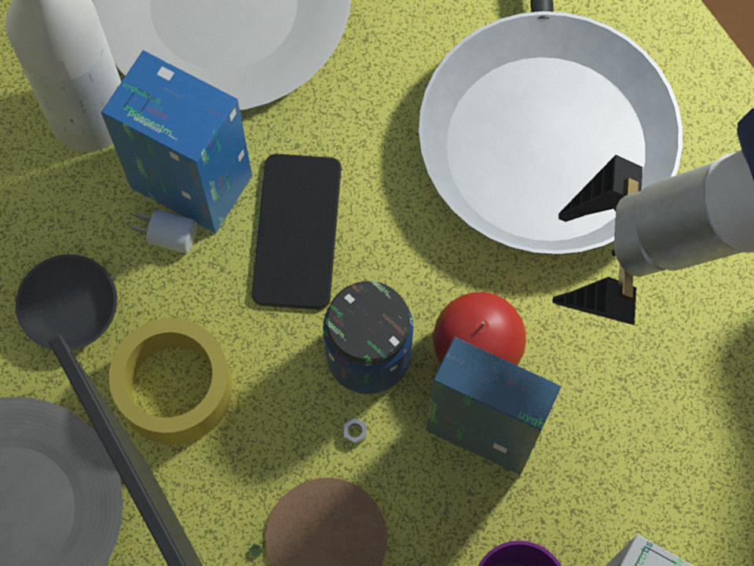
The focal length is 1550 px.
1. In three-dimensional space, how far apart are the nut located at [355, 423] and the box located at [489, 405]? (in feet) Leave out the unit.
0.6
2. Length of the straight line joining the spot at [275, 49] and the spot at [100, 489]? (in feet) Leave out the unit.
1.5
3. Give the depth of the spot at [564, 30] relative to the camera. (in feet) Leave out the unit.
4.8
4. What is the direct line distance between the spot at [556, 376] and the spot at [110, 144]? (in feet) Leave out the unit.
1.5
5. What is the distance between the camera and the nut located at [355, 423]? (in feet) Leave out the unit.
4.5
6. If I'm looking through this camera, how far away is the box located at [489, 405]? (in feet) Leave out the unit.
3.9
